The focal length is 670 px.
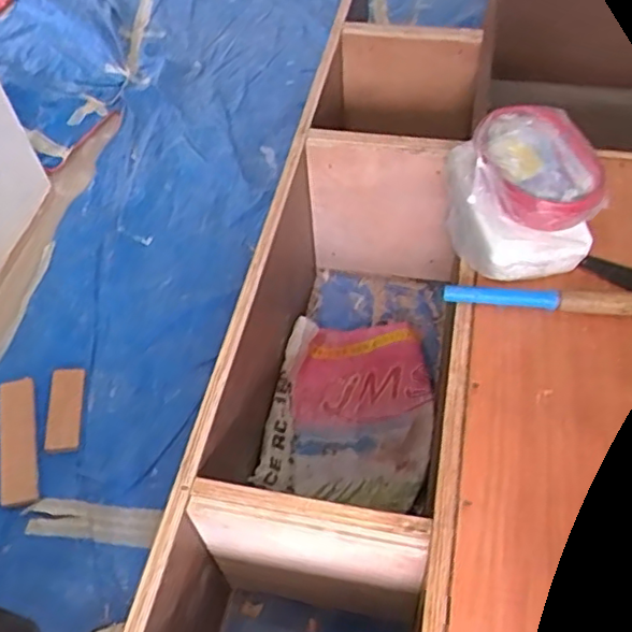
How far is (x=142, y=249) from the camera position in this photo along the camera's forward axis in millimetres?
1343

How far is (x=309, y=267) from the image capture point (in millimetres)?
1220

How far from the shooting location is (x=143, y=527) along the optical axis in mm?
1011

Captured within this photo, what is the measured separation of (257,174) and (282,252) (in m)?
0.325

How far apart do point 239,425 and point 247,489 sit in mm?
178

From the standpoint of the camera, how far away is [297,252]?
3.963 ft

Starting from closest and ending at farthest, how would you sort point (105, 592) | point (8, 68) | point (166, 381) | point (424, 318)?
point (105, 592)
point (166, 381)
point (424, 318)
point (8, 68)

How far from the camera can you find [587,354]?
75.3 centimetres

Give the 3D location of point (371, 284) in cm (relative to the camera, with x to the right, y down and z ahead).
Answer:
(10.2, -5.8, 122.9)

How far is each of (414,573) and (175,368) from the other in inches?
23.37

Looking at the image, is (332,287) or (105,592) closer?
(105,592)

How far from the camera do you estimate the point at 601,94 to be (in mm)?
1339

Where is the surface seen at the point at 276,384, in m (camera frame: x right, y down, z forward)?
(-0.059, 0.103, 1.006)

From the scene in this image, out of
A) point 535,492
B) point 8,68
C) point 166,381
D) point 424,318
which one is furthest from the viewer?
point 8,68

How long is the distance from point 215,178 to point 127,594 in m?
0.818

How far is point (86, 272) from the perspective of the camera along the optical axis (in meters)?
1.321

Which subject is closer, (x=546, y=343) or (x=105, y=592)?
(x=546, y=343)

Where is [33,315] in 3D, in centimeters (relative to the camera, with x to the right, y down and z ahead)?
(-53.5, -0.1, 126.4)

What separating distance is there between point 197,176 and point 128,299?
1.095ft

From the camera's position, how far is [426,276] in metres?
1.170

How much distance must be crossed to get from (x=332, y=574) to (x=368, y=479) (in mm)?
242

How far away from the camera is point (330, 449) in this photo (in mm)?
1066

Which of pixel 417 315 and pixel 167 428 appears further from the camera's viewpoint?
pixel 417 315
